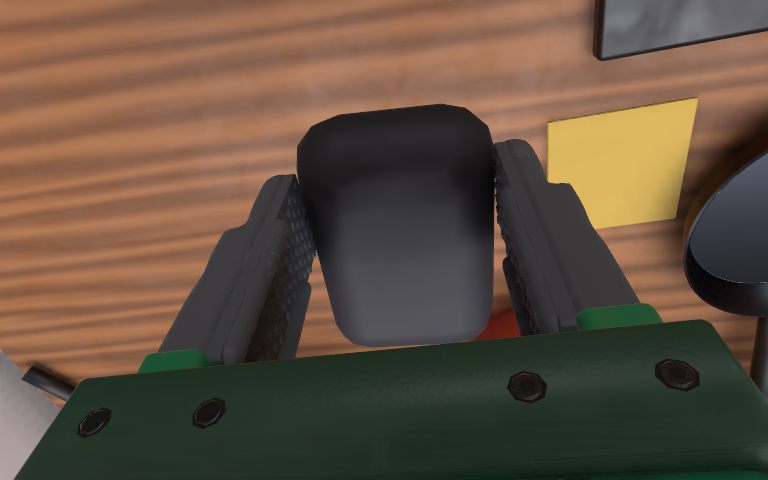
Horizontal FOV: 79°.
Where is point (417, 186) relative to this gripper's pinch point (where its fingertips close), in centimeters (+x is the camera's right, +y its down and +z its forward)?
(0.4, 0.0, -2.4)

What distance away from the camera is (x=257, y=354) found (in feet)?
0.34

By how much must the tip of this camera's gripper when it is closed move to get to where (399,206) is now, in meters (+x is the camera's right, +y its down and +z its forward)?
(0.000, 0.005, -0.020)

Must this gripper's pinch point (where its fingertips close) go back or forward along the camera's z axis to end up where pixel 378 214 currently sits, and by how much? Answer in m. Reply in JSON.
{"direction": "back", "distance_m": 0.018}

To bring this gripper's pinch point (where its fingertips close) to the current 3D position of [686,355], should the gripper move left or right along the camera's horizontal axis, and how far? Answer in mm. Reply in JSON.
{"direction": "right", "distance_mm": 33}

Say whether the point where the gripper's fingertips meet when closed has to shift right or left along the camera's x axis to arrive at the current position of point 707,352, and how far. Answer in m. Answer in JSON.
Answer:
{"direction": "right", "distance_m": 0.036}

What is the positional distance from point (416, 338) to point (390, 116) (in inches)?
3.08

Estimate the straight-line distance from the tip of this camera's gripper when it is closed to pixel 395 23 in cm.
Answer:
16.2

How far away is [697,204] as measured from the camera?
31.4 cm

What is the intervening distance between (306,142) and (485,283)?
73 millimetres

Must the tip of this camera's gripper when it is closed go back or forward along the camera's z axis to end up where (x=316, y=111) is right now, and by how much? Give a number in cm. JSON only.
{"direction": "forward", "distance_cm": 15.1}

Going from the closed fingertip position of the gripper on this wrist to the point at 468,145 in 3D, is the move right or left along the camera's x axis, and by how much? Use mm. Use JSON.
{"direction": "right", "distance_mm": 18}

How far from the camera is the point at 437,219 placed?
13.5 cm

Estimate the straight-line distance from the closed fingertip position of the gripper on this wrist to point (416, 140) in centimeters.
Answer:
3.0

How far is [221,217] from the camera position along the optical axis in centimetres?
35.5

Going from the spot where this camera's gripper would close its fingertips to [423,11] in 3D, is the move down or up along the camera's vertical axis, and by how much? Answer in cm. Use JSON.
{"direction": "up", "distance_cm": 11.6}

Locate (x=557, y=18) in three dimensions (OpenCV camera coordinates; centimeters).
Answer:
(9.8, -12.6, 26.6)

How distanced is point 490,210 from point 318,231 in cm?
5.3

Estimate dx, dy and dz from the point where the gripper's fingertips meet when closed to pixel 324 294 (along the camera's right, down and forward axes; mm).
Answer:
(-55, 60, 244)

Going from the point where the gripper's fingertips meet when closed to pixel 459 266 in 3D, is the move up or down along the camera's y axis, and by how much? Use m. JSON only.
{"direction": "down", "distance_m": 0.023}
